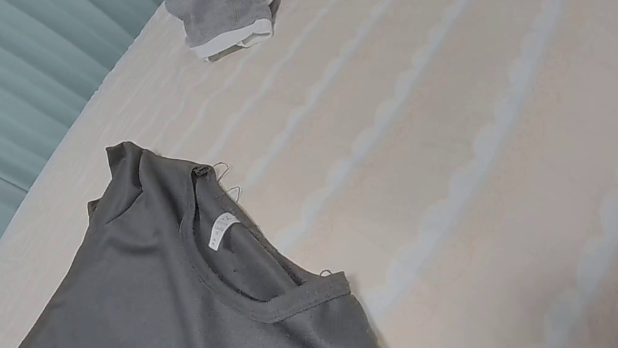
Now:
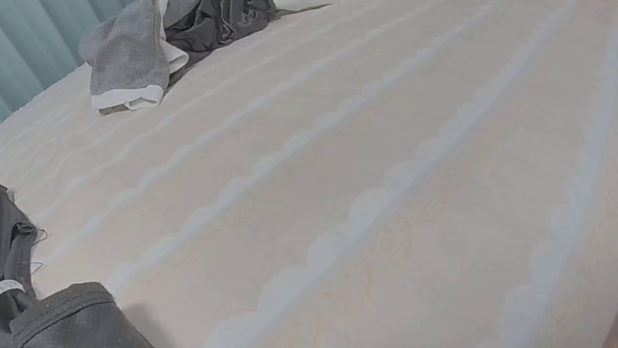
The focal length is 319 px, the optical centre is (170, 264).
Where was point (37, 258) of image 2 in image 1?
[231, 187]
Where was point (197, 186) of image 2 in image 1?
[368, 87]
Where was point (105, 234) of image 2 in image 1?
[300, 145]
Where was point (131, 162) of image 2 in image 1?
[284, 86]
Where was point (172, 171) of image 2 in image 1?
[335, 82]
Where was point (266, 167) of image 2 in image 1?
[422, 59]
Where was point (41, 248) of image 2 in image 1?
[228, 179]
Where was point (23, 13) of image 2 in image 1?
[63, 6]
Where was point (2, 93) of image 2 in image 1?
[71, 85]
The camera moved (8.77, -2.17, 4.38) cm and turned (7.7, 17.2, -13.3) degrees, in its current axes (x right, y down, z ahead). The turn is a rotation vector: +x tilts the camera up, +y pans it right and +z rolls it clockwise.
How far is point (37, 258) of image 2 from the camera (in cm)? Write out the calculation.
Same point in image 1: (231, 187)
Lens distortion: too large to triangulate
Depth by eye: about 24.2 cm
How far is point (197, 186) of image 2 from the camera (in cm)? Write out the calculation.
Same point in image 1: (368, 87)
Lens distortion: too large to triangulate
Depth by eye: about 20.8 cm
